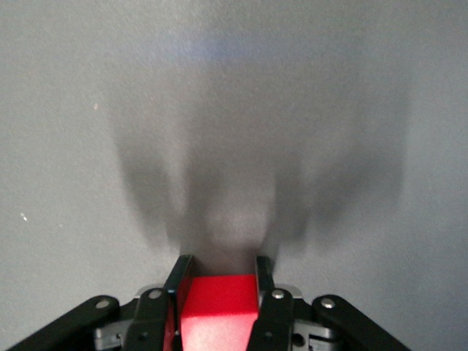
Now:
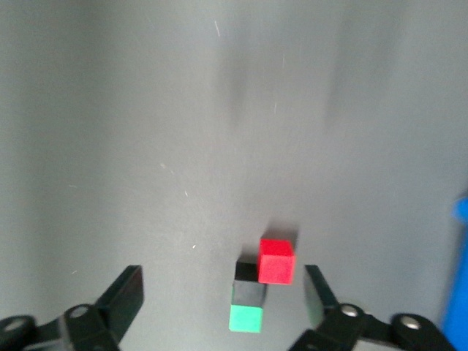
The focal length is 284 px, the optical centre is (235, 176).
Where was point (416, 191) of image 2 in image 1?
out of view
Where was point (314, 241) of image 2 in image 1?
[315, 275]
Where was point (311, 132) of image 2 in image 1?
[263, 24]
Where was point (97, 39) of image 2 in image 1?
out of view
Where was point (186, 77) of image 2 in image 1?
out of view
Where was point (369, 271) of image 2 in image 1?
[444, 319]
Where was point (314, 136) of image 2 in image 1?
[270, 32]
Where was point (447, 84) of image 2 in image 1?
out of view
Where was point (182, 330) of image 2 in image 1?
out of view
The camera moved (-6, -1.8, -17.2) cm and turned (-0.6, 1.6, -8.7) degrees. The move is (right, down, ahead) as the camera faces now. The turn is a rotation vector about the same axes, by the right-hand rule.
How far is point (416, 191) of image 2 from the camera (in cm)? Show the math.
Match in image 1: out of view, so can't triangulate
Estimated depth ≈ 30.3 cm
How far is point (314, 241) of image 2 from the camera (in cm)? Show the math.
Match in image 1: (315, 275)
Lens distortion: small
Corrected for the turn = (315, 275) rotated by (0.6, -1.6, 8.7) degrees = (291, 281)
Shift in y = 281 − 241 = 40 px
Pixels from centre = 281 − 176 = 105 px
Depth = (focal length × move down − pixels from centre × move ahead) ÷ shift = (284 × (-1.8) − 105 × (-17.2)) ÷ 40 = (-511.2 − (-1806)) ÷ 40 = 1294.8 ÷ 40 = 32.4 cm
